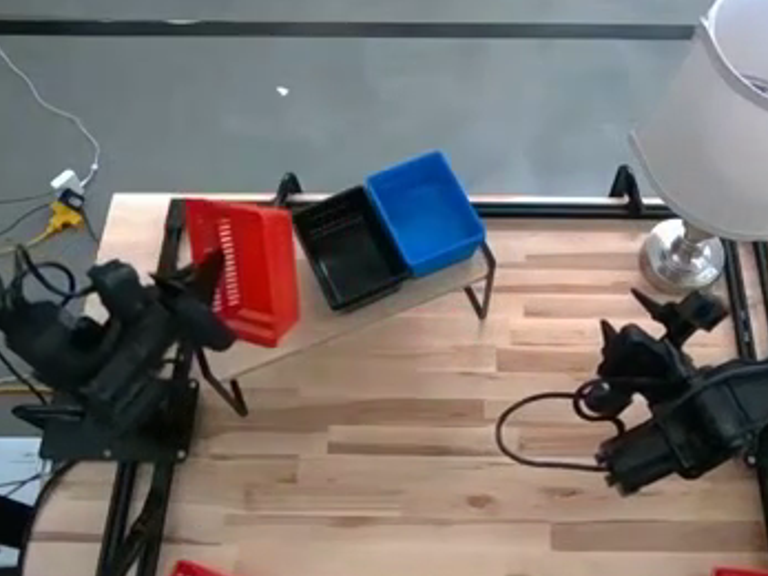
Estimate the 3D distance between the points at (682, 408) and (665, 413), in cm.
3.4
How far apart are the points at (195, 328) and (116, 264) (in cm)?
11.1
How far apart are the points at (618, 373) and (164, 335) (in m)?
0.473
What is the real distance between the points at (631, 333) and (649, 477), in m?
0.141
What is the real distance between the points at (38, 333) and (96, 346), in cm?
5.8
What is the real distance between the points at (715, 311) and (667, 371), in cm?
8.0
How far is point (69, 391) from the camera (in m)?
0.758
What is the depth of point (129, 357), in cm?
72.3
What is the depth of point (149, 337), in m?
0.733
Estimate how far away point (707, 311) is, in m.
0.715
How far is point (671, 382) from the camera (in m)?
0.711
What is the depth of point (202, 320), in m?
0.698
